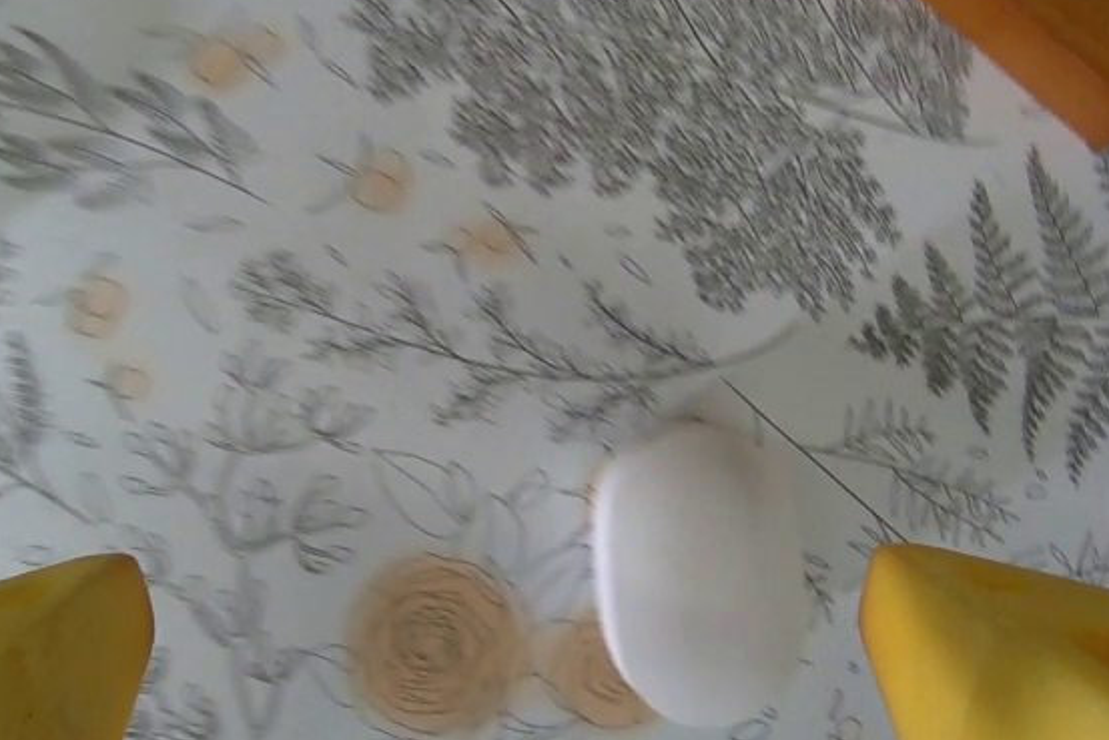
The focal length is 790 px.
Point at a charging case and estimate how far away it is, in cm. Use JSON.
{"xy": [696, 566], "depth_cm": 15.4}
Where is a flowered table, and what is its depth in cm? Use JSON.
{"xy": [454, 111], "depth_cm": 18.6}
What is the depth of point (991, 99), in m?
0.197
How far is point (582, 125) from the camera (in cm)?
18.8
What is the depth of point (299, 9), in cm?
18.5
